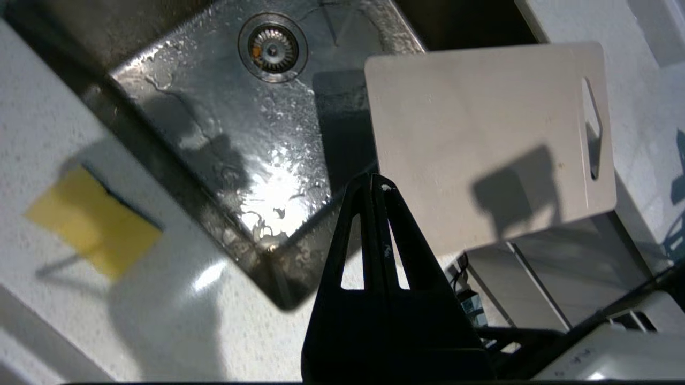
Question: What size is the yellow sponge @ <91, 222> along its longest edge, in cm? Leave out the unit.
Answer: 9.6

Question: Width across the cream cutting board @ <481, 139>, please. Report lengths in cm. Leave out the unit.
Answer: 25.6

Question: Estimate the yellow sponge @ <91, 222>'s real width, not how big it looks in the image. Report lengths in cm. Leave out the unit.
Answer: 5.7

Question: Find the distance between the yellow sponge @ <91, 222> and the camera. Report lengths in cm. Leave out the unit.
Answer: 30.7

